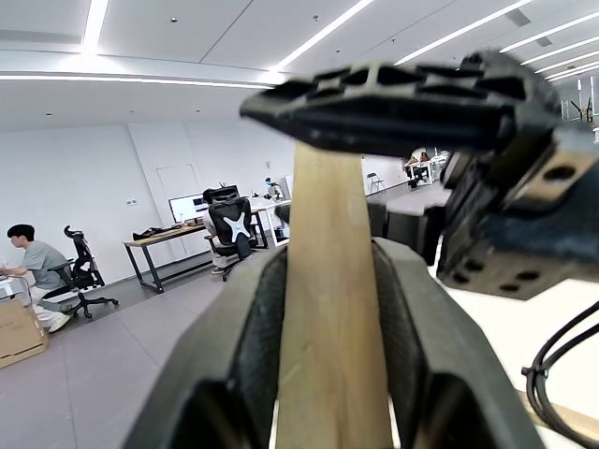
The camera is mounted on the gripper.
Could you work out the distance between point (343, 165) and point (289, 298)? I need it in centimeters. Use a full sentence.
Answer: A string stretched from point (343, 165) to point (289, 298) would measure 5.1 centimeters.
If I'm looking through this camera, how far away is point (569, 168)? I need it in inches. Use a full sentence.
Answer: Measured from the camera, point (569, 168) is 3.3 inches away.
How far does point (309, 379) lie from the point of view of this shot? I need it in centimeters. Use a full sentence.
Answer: Point (309, 379) lies at roughly 7.3 centimeters from the camera.
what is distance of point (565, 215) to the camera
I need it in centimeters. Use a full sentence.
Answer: The estimated depth of point (565, 215) from the camera is 9.8 centimeters.
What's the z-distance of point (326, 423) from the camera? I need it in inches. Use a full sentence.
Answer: Looking through the camera, point (326, 423) is about 2.8 inches away.
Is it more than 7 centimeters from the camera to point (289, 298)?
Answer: yep
